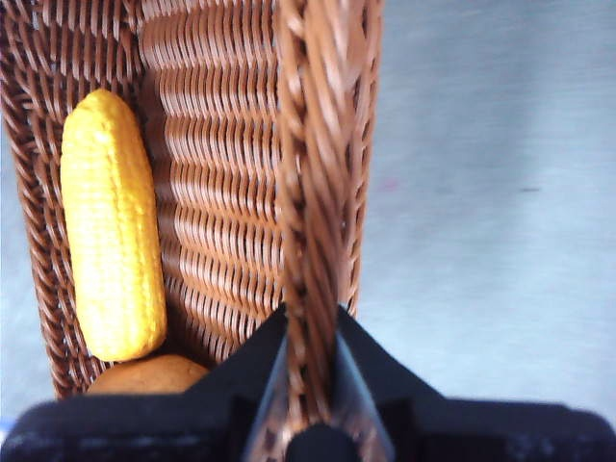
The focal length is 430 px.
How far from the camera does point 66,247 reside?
0.768ft

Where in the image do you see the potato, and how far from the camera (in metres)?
(149, 373), 0.214 metres

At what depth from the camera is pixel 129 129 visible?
0.217 meters

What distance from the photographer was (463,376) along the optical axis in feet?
1.052

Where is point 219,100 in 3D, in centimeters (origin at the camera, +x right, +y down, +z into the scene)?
(-4.3, -5.8, 19.4)

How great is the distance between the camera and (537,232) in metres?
0.292

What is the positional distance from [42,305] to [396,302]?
0.227m

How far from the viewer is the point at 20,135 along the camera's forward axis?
0.736 feet

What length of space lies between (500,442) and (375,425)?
0.062 ft

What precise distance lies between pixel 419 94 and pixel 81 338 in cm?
25.8

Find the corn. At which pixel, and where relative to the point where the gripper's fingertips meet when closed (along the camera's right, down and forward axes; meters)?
(111, 221), offset (-0.099, -0.030, 0.078)

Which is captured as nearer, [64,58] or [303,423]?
[303,423]

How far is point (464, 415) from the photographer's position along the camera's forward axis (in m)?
0.056

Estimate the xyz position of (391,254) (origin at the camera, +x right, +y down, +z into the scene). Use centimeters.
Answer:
(5.6, 1.9, 32.1)

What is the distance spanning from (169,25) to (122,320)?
0.146m

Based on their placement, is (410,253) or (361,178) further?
(410,253)

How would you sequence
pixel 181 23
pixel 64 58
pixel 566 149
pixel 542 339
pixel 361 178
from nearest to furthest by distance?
1. pixel 361 178
2. pixel 181 23
3. pixel 64 58
4. pixel 566 149
5. pixel 542 339

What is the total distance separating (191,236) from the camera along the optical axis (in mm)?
216

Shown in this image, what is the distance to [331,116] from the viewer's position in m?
0.100
